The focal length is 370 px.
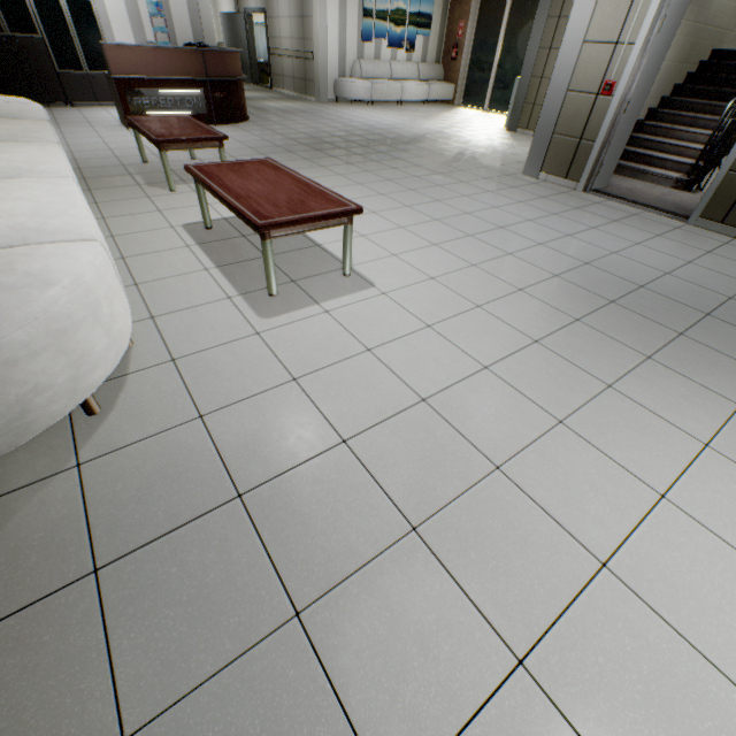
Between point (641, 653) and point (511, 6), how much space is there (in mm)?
15549

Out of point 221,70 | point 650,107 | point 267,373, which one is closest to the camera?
point 267,373

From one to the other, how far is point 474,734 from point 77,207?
2.94 metres

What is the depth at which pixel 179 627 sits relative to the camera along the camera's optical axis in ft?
3.76

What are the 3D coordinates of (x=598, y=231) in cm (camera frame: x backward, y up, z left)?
(-411, 152, -257)

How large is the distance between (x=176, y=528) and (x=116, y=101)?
27.9ft

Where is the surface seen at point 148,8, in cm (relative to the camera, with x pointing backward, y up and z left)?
(-835, 816, 497)

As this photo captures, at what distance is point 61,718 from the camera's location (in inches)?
38.6

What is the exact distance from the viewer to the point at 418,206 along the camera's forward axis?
4.40 m

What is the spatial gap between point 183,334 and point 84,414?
70cm

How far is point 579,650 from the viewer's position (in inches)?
45.7

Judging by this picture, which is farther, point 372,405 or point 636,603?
point 372,405

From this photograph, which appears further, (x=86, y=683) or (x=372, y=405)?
(x=372, y=405)

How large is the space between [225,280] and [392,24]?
1345 cm

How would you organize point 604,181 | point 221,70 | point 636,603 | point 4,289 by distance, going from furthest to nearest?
point 221,70 → point 604,181 → point 4,289 → point 636,603

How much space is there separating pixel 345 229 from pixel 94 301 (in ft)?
5.49

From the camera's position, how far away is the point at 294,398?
6.26 ft

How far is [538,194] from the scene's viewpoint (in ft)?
16.7

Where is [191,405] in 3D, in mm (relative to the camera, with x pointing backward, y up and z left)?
(-1832, -186, 879)

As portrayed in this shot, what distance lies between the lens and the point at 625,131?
16.6 feet

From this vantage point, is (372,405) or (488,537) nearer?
(488,537)

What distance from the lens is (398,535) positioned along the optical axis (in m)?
1.40

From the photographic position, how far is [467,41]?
479 inches
